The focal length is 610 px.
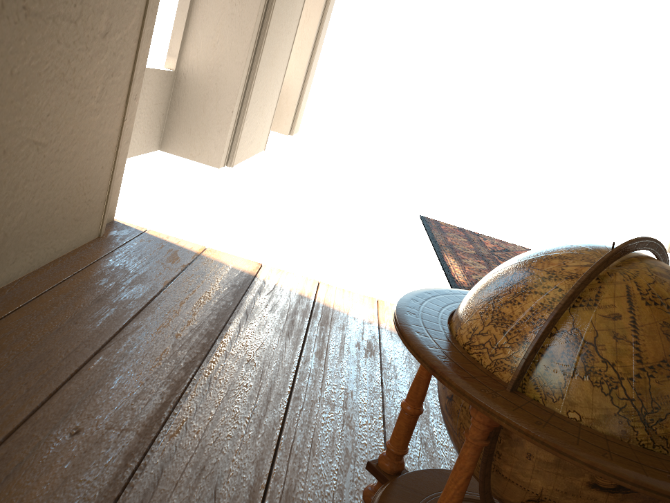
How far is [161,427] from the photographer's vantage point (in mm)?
2675

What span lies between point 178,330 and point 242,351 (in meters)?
0.40

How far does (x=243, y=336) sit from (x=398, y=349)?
1.17 meters

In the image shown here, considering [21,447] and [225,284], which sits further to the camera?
[225,284]

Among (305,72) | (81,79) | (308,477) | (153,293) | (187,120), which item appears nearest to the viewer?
(308,477)

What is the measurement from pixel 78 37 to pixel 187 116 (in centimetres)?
537

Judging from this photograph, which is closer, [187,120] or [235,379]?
[235,379]

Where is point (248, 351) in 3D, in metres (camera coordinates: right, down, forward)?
(-0.51, 0.59, 3.60)

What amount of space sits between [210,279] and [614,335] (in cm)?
340

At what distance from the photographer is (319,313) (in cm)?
455

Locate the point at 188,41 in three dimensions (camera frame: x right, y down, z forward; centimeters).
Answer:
(-202, -290, 850)

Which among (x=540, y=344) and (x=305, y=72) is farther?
(x=305, y=72)

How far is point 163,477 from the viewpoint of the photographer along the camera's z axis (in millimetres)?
2360

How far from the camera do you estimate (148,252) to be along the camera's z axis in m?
4.70

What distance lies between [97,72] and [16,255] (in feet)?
4.06

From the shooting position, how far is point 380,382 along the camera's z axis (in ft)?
12.3

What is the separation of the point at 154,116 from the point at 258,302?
15.8 ft

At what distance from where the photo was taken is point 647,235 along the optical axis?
18.6 meters

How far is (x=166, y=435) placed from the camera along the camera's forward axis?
261 centimetres

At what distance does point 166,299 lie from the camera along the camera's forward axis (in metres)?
3.97

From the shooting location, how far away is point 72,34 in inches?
134

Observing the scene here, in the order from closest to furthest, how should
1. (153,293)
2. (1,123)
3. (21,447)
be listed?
(21,447) → (1,123) → (153,293)

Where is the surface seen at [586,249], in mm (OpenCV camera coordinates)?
(750, -6, 1826)
